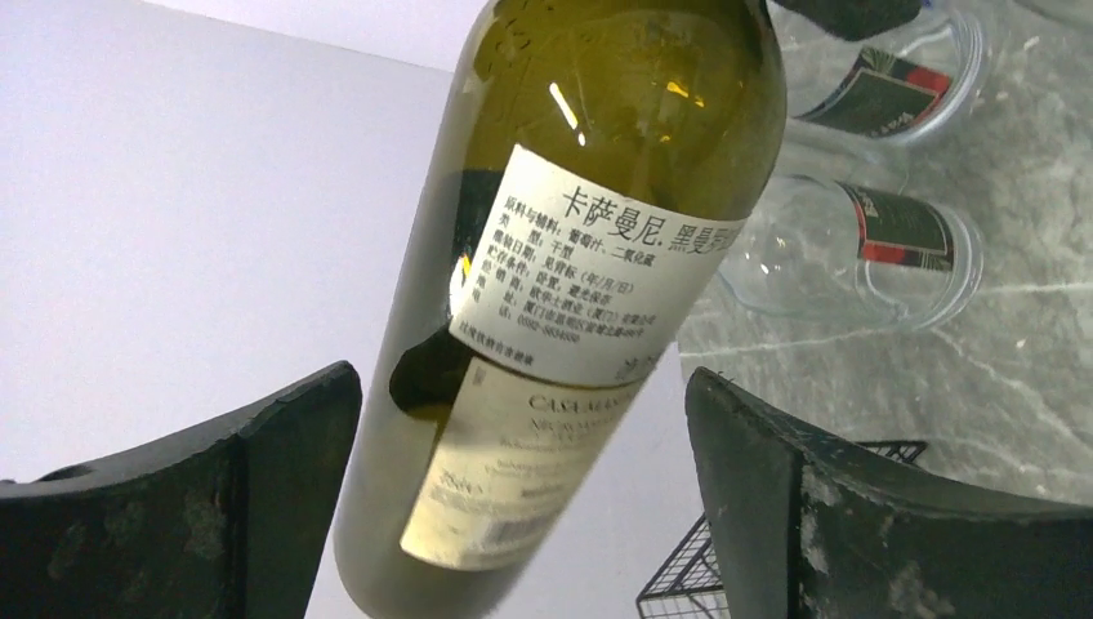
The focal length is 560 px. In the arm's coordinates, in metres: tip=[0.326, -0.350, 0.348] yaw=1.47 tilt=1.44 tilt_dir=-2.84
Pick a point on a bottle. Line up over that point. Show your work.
Bottle: at (612, 125)
Going straight down, the gripper lands at: (522, 378)
Offset right in the image ~ 0.068 m
Offset up in the image ~ 0.034 m
Image right, in the arm's axes = (cos(yaw), sin(yaw)) = (cos(1.47), sin(1.47)) = (0.101, 0.995)
Image up, in the arm's axes = (-sin(yaw), cos(yaw)) = (-0.995, 0.101)
Move = offset right * image right + offset up * image up = 0.068 * (0.101, 0.995) + 0.034 * (-0.995, 0.101) = (-0.027, 0.071) m
Goal = tip + move = (0.326, -0.350) + (-0.027, 0.071) = (0.299, -0.279) m
Distance to move = sqrt((-0.027)**2 + 0.071**2) = 0.076 m
Lined up before moving (within 0.02 m)? 0.076 >= 0.02, so no
